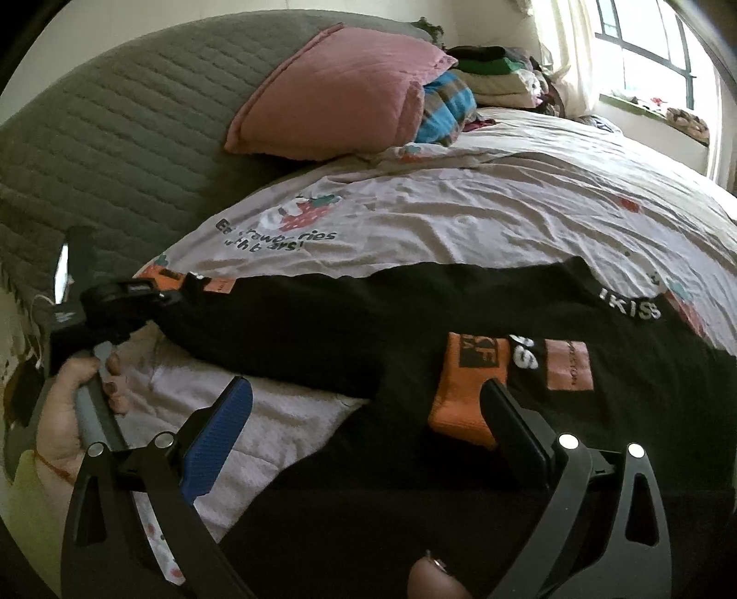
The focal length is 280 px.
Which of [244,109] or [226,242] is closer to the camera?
[226,242]

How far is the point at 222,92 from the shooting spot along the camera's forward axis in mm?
481

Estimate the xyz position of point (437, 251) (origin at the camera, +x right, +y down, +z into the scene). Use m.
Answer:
(0.082, -0.059, 0.314)

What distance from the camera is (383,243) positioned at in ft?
1.112

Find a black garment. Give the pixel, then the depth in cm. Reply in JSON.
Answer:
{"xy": [350, 323], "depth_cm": 24.7}

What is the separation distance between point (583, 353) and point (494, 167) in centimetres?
40.0

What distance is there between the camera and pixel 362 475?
14.9cm

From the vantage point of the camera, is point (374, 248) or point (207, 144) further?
point (207, 144)

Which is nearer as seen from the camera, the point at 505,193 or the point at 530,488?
the point at 530,488

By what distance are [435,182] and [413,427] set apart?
1.320ft

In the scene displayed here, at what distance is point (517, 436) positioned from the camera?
0.075 meters

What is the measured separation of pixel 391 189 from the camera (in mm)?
448

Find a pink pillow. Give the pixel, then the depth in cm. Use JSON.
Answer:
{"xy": [340, 87], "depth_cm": 46.6}

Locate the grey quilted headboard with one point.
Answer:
[115, 120]

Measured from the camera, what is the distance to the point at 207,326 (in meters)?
0.274

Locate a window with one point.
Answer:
(653,51)

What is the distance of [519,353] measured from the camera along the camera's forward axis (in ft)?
0.620

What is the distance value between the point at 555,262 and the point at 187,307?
0.416 meters

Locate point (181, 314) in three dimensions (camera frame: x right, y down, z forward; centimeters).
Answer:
(-21.1, 1.3, 27.4)

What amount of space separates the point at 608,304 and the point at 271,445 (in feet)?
1.067

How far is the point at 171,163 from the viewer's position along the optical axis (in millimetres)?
456

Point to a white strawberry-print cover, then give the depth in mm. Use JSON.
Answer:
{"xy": [461, 207], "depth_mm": 367}
